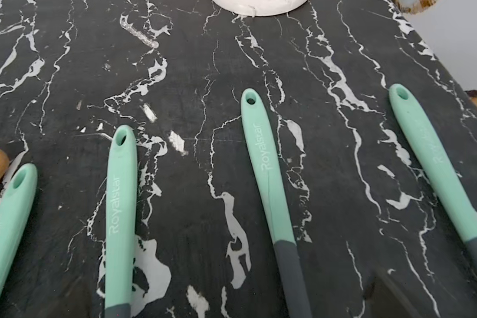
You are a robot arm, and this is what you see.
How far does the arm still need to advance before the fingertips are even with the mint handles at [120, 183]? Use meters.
0.078
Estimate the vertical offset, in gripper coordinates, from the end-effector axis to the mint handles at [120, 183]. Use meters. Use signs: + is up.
-0.021
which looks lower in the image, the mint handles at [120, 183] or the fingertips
the fingertips
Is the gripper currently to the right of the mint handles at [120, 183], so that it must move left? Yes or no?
yes
